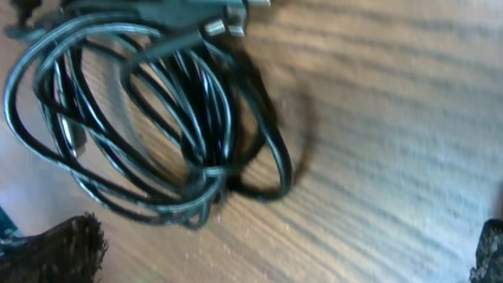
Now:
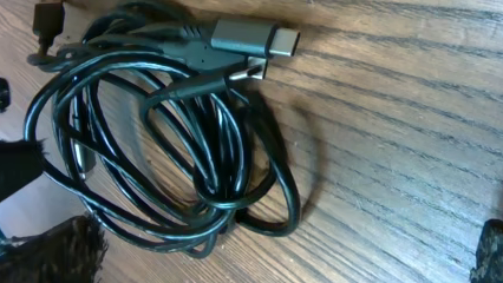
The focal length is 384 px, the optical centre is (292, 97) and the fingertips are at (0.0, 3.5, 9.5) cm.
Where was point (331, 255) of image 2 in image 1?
[326, 218]
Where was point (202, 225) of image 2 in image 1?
[194, 195]
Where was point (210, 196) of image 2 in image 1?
[199, 164]
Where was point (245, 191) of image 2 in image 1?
[234, 156]
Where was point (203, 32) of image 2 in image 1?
out of view
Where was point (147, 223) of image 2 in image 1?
[140, 196]
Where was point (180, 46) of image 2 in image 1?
[155, 4]
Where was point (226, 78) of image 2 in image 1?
[201, 29]
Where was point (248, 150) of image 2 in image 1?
[235, 113]
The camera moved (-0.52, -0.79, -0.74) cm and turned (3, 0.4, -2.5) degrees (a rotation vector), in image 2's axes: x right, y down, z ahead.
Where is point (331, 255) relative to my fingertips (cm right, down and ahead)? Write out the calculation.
Same point in image 1: (326, 218)
Lens distortion: small
With the camera's turn undone = (326, 218) rotated by (-3, -0.4, 2.5) degrees = (318, 242)
Shift in x = 318 − 331 = -13 px
Pixels from centre = 318 − 292 = 26 px
Depth = (focal length × move right − pixels from centre × move ahead) ÷ shift = (384 × (-0.52) − 26 × (-0.74)) ÷ (-13) = (-199.68 − (-19.24)) ÷ (-13) = -180.44 ÷ (-13) = 13.9 cm
Right of the camera = (x − centre x) × depth ÷ focal length = (331 − 292) × 13.9 ÷ 384 = 1.4 cm
Down from the camera = (y − centre y) × depth ÷ focal length = (255 − 97) × 13.9 ÷ 384 = 5.7 cm
From the fingertips = (right, down, depth) − fingertips = (1.4, 5.7, 13.9) − (0.0, 3.5, 9.5) = (1.4, 2.2, 4.4) cm
Between the fingers? no
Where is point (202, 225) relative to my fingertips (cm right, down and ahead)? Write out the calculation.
Same point in image 1: (194, 195)
Lens distortion: small
With the camera's turn undone = (194, 195) rotated by (-3, -0.4, 2.5) degrees = (185, 212)
Shift in x = 185 − 202 = -17 px
Pixels from centre = 185 − 292 = -107 px
Depth = (focal length × move right − pixels from centre × move ahead) ÷ shift = (384 × (-0.52) − (-107) × (-0.74)) ÷ (-17) = (-199.68 − 79.18) ÷ (-17) = -278.86 ÷ (-17) = 16.4 cm
Right of the camera = (x − centre x) × depth ÷ focal length = (202 − 292) × 16.4 ÷ 384 = -3.8 cm
Down from the camera = (y − centre y) × depth ÷ focal length = (225 − 97) × 16.4 ÷ 384 = 5.5 cm
From the fingertips = (right, down, depth) − fingertips = (-3.8, 5.5, 16.4) − (0.0, 3.5, 9.5) = (-3.8, 2.0, 6.9) cm
Between the fingers? no
